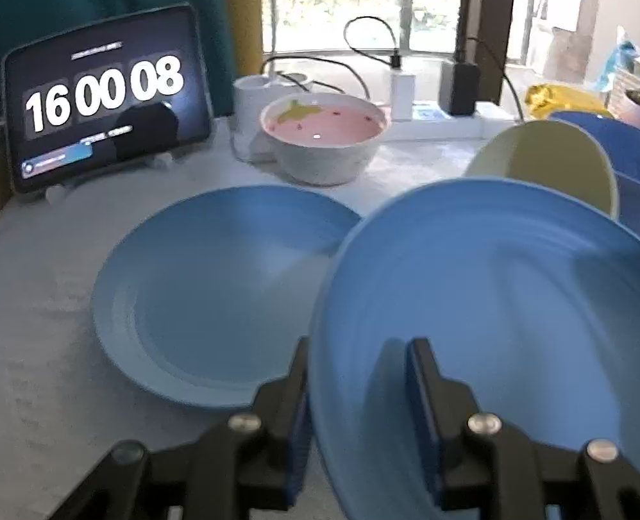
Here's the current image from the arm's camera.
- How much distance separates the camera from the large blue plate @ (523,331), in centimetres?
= 14.7
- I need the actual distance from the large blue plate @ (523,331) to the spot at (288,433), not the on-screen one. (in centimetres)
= 11.3
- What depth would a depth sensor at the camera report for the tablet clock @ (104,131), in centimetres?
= 37.4
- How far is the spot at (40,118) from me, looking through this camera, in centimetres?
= 34.0
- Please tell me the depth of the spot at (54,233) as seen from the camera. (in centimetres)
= 31.7
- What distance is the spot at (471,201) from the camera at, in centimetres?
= 17.2
